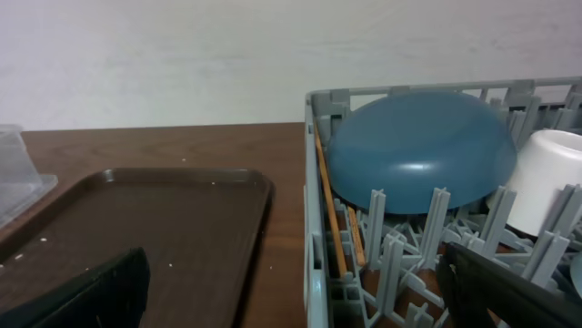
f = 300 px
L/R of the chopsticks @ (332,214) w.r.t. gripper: Right.
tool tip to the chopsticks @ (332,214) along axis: 195 millimeters.
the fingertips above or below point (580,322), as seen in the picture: Above.
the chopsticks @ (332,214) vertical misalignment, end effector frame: 112 millimeters down.
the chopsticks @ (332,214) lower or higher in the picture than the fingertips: Higher.
